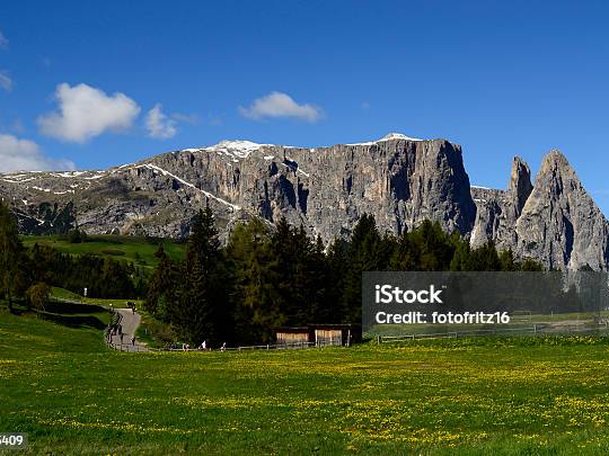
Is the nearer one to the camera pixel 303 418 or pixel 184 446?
pixel 184 446

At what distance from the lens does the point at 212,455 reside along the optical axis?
2089cm

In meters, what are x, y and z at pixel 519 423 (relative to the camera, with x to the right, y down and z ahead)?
(8.02, 7.32, 25.91)

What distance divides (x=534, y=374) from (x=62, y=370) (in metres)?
32.4

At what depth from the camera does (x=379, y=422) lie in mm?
27081

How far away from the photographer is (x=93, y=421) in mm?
26977

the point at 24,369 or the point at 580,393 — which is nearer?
the point at 580,393

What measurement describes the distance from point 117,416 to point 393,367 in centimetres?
3060

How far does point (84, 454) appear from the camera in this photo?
68.0ft

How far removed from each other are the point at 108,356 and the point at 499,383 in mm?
38940

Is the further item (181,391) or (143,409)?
(181,391)

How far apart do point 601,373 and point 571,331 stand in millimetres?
37934

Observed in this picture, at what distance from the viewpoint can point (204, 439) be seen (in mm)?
23431

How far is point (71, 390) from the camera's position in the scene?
3832 centimetres

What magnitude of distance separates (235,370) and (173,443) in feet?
101

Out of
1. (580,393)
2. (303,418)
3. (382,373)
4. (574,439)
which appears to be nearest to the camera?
(574,439)

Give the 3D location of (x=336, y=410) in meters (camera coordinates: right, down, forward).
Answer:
(1.43, 8.13, 30.85)

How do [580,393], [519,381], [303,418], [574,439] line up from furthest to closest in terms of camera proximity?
[519,381] > [580,393] > [303,418] > [574,439]

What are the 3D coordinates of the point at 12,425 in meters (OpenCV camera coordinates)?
(-10.70, 7.25, 25.37)

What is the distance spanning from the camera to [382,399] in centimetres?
3468

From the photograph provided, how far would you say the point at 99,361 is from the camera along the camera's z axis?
2280 inches

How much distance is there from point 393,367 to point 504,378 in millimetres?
13377

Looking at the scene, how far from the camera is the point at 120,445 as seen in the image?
22398 mm
